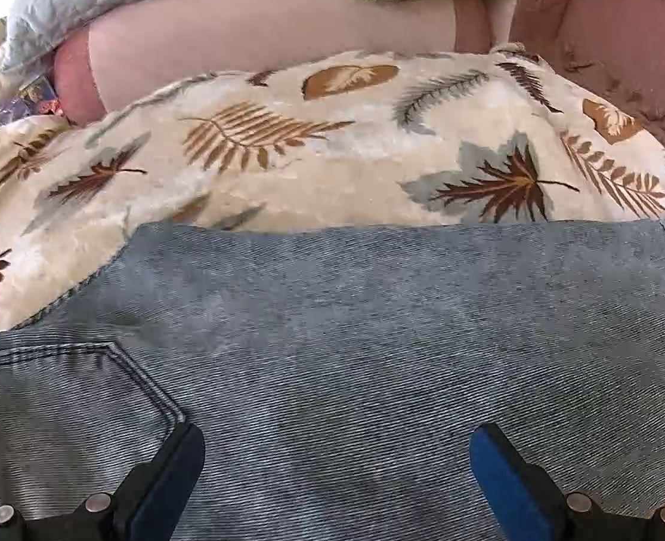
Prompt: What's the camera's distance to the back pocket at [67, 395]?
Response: 14.0 centimeters

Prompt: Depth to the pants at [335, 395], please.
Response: 14.7 centimeters

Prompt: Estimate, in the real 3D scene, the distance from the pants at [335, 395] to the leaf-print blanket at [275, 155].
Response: 21.2 centimeters

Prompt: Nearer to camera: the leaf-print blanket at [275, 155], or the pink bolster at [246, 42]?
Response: the leaf-print blanket

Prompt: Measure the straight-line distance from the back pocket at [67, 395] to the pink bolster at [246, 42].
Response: 54.4 centimeters

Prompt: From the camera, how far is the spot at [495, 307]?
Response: 17.5 centimeters

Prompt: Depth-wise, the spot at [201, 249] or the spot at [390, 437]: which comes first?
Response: the spot at [390, 437]

